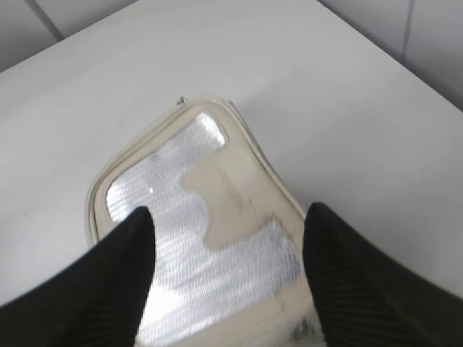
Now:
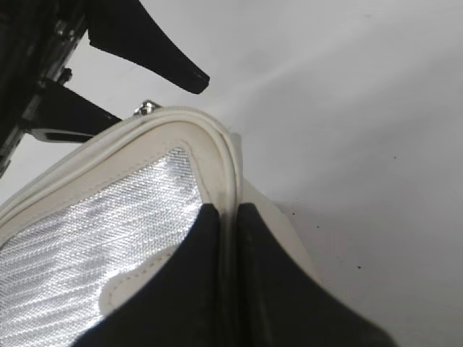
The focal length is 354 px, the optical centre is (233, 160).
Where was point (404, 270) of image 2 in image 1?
[332, 194]
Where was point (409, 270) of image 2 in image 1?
[334, 194]
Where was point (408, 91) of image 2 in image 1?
[325, 107]
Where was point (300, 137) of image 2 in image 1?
[267, 136]
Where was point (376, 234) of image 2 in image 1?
[316, 180]
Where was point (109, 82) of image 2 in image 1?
[126, 115]
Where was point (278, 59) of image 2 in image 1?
[248, 94]
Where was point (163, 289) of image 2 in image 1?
on the gripper
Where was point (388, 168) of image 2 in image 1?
[319, 146]
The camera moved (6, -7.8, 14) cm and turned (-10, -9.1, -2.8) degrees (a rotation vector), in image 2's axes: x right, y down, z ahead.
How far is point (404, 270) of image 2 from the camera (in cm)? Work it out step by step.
In image 1: (332, 194)
Lens distortion: small
Corrected for the turn = (332, 194) rotated by (10, 9.1, 2.8) degrees = (395, 139)
Shift in y = 139 − 270 = -131 px
Pixels from centre = 139 − 160 = -21 px
Depth = (focal length × move down − pixels from centre × move ahead) ÷ shift = (354 × (-7.8) − (-21) × 14) ÷ (-131) = (-2761.2 − (-294)) ÷ (-131) = -2467.2 ÷ (-131) = 18.8 cm
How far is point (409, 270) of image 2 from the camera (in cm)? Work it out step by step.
In image 1: (334, 194)
Lens distortion: small
Corrected for the turn = (334, 194) rotated by (10, 9.1, 2.8) degrees = (398, 139)
Shift in y = 139 − 270 = -131 px
Pixels from centre = 139 − 160 = -21 px
Depth = (focal length × move down − pixels from centre × move ahead) ÷ shift = (354 × (-7.8) − (-21) × 14) ÷ (-131) = (-2761.2 − (-294)) ÷ (-131) = -2467.2 ÷ (-131) = 18.8 cm
